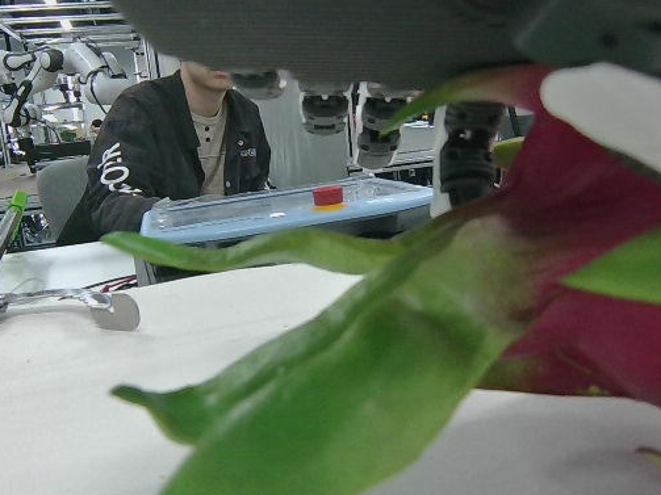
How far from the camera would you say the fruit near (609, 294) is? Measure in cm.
10.6 cm

